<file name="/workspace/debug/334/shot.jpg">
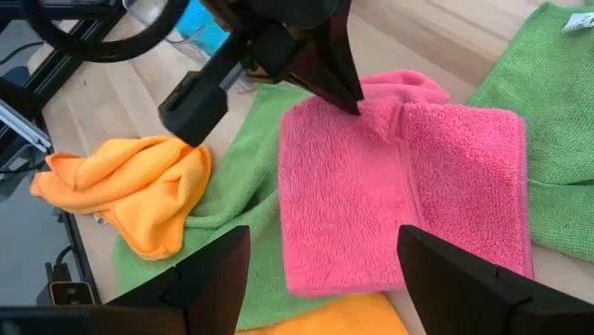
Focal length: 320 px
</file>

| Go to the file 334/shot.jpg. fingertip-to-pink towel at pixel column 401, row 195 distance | 6 inches |
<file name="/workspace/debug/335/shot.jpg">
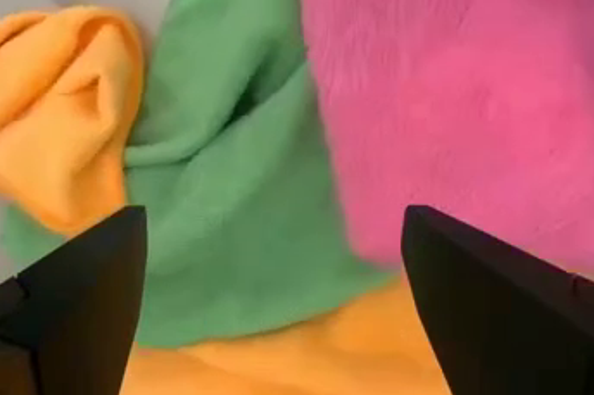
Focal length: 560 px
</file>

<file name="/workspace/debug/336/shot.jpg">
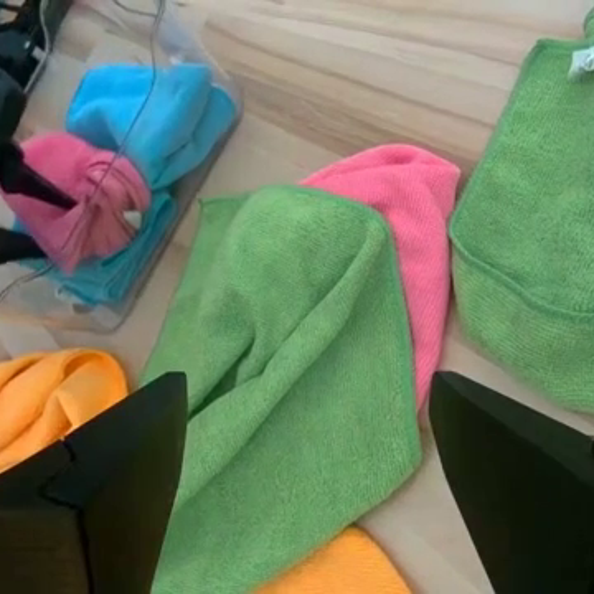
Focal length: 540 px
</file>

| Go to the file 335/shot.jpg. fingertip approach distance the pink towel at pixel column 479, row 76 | 5 inches |
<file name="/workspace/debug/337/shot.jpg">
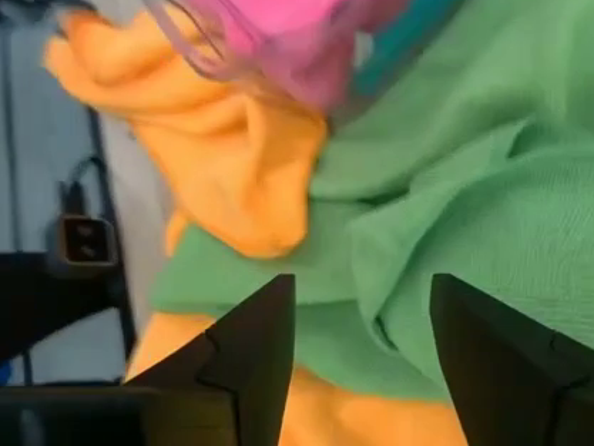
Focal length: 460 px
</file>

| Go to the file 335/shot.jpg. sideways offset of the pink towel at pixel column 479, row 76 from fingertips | 4 inches right |
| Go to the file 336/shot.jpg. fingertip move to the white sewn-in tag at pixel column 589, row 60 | 6 inches right, 3 inches up, 8 inches forward |
